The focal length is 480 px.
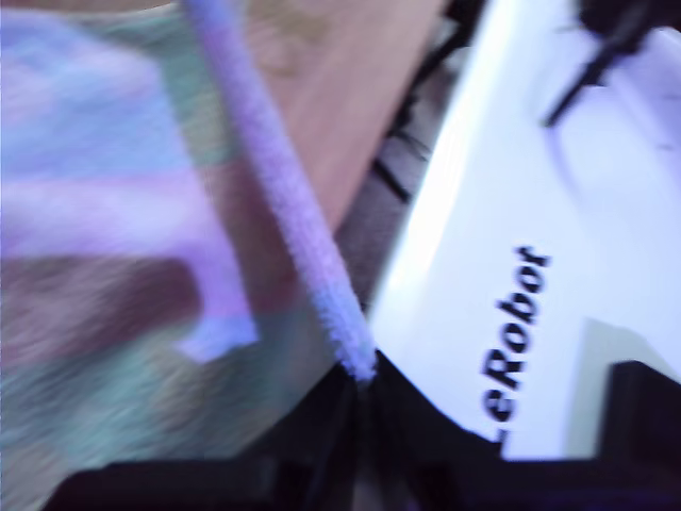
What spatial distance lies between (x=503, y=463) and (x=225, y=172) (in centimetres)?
19.1

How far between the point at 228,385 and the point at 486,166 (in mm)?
177

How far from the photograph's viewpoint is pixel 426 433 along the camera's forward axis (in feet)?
0.285

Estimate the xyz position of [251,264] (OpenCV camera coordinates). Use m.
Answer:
(-0.042, 0.001, 0.208)

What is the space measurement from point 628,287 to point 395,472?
228 mm

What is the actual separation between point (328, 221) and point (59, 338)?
4.76 inches

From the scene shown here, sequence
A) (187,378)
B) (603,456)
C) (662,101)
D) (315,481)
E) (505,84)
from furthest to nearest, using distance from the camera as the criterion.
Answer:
1. (662,101)
2. (505,84)
3. (603,456)
4. (187,378)
5. (315,481)

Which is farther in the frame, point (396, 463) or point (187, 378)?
point (187, 378)

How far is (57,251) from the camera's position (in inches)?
7.46

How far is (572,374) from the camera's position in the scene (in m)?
0.236

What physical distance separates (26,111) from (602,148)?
0.308 meters

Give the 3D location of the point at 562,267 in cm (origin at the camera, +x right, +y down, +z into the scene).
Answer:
(11.4, 0.3, 25.7)

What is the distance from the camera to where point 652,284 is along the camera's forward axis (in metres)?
0.272

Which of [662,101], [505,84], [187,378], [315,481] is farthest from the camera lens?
[662,101]

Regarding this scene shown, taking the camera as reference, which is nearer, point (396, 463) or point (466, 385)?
point (396, 463)

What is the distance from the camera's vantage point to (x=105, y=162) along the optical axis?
0.206m

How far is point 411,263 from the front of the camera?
238 millimetres

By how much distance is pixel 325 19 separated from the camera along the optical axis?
271mm

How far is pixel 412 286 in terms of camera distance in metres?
0.232

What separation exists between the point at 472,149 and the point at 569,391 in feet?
0.445

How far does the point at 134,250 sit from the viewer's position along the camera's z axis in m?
0.198

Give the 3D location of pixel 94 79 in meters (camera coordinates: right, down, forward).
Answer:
(-0.113, -0.081, 0.215)
